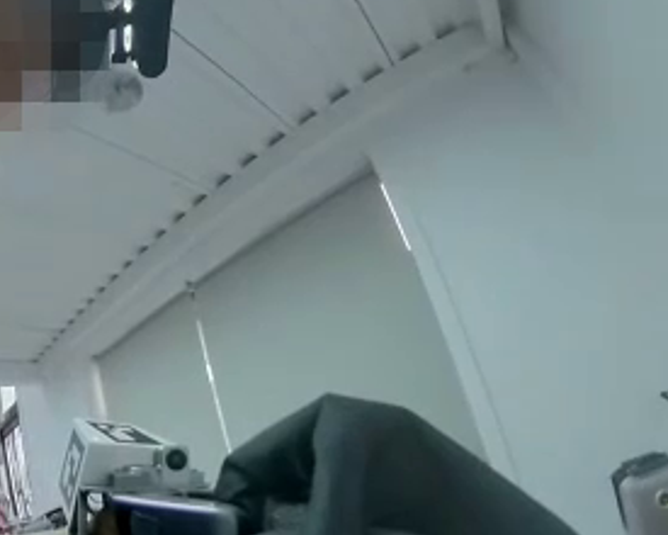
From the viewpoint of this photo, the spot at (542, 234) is 1.50 m away.
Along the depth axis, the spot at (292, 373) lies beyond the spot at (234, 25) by 0.58 m.
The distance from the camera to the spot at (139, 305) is 2.80 m.
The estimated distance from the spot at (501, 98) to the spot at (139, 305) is 2.86 m.
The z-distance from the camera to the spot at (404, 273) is 1.93 m.
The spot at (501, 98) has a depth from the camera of 1.74 m.
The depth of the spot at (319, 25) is 1.66 m.
